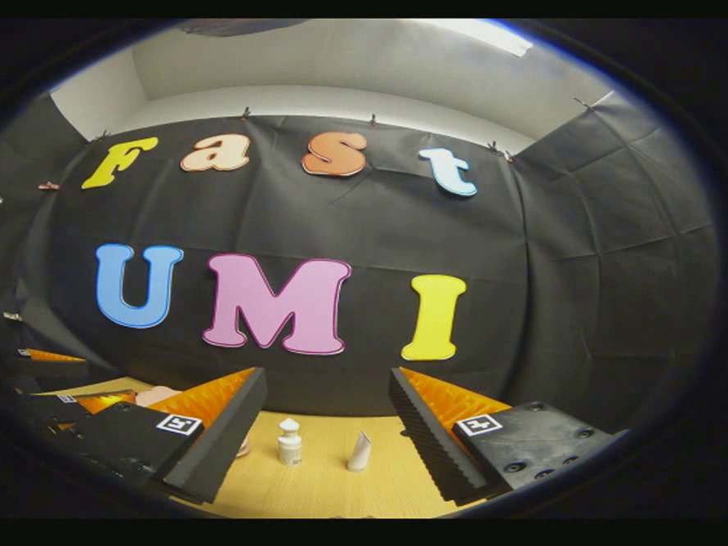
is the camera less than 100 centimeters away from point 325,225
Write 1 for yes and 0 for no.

1

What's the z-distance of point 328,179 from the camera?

0.628 meters

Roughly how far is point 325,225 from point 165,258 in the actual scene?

0.459 meters

